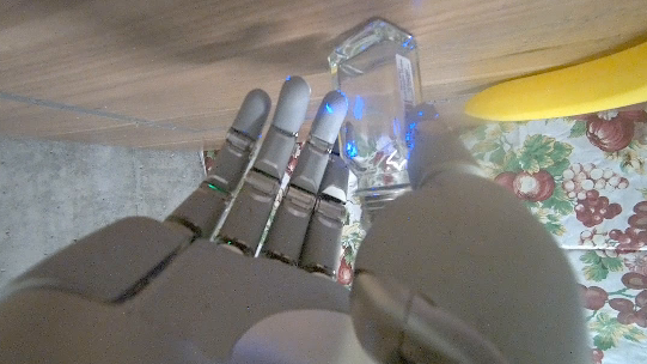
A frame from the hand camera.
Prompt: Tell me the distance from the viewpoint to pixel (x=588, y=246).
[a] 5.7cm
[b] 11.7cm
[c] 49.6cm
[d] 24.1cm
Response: c

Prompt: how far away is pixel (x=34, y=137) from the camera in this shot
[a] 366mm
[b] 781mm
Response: a

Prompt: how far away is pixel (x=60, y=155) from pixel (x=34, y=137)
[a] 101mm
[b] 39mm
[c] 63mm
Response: c

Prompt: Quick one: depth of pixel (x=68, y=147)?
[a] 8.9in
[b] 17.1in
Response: b

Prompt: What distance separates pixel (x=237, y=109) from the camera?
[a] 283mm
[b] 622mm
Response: a

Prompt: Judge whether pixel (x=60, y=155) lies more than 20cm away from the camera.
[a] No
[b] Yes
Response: b

